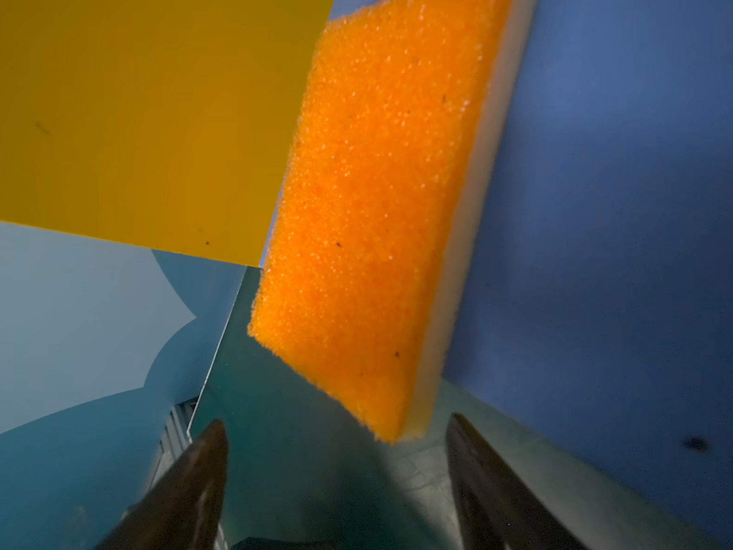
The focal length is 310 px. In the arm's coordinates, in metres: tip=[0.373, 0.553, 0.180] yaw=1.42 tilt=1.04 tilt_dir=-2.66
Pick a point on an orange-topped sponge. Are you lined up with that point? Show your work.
Orange-topped sponge: pixel (412, 75)
Going straight down, the gripper lands at: (360, 424)
Error right in the picture ≈ 0.043 m
Error up in the picture ≈ 0.089 m
Picture right, in the arm's axes = (cos(yaw), sin(yaw)) = (cos(1.42), sin(1.42)) = (0.150, 0.989)
Picture up, in the arm's axes = (-sin(yaw), cos(yaw)) = (-0.989, 0.150)
Move = error right × picture right + error up × picture up = 0.043 × (0.150, 0.989) + 0.089 × (-0.989, 0.150) = (-0.082, 0.056) m
New position = tip + move = (0.373, 0.553) + (-0.082, 0.056) = (0.291, 0.609) m
Length of the move = √((-0.082)² + 0.056²) = 0.099 m
Lined up (within 0.02 m)? 0.099 ≥ 0.02, so no
